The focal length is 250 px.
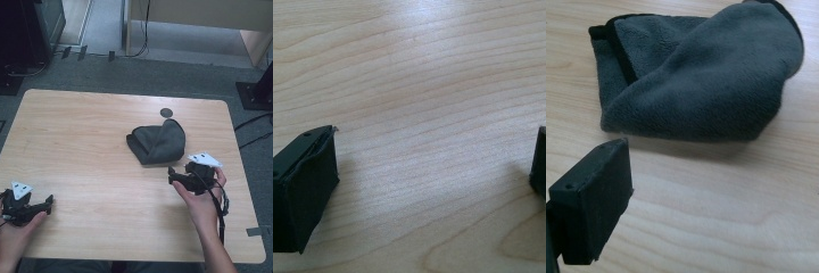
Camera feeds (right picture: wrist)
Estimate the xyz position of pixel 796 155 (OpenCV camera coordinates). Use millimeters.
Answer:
(90, 15, 186)

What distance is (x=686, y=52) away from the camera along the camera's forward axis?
202 millimetres

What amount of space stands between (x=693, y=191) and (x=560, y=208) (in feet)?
0.393

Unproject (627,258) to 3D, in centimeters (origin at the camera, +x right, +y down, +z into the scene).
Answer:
(-3.4, 7.7, 16.0)

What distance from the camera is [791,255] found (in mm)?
149

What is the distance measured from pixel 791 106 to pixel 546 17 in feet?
1.033

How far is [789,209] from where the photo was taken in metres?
0.164

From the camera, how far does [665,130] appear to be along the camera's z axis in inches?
7.55

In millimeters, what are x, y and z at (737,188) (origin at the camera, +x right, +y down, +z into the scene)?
(40, 38, 177)

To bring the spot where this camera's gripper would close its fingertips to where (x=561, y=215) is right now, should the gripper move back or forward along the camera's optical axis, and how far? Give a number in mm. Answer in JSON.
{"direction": "back", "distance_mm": 42}

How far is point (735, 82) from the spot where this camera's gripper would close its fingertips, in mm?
71

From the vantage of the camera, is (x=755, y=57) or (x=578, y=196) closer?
(x=578, y=196)

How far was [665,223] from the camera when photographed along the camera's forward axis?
0.169m

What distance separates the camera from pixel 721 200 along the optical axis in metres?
0.173

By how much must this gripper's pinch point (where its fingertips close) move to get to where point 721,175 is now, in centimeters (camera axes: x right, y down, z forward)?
(1.0, 2.3, 7.3)

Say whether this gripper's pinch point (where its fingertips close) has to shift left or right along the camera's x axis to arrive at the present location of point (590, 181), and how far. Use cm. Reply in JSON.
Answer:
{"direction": "left", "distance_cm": 4.5}

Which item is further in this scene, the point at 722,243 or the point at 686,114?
the point at 686,114

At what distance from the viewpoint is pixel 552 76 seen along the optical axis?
0.262m

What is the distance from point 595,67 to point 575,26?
86mm

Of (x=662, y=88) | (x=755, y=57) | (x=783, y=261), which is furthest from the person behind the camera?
(x=662, y=88)

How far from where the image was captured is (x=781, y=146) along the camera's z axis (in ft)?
0.629

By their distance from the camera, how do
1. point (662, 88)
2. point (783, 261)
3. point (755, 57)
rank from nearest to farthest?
point (783, 261), point (755, 57), point (662, 88)

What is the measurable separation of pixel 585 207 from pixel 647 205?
0.113m

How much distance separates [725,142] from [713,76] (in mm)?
55

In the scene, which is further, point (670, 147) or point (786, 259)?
point (670, 147)

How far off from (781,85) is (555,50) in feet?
0.816

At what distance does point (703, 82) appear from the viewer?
0.585ft
